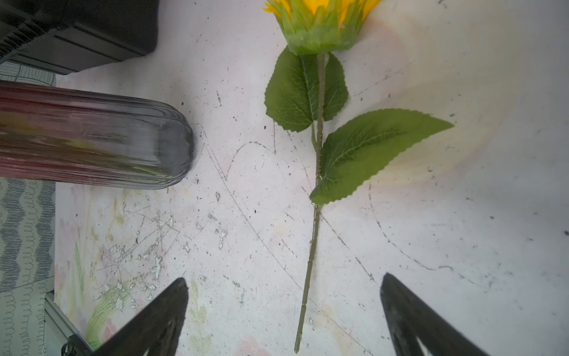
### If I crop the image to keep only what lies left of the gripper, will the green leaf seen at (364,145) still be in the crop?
no

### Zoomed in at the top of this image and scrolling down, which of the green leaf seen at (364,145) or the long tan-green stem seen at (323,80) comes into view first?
the long tan-green stem

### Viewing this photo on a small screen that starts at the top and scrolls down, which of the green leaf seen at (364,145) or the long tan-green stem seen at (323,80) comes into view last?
the green leaf

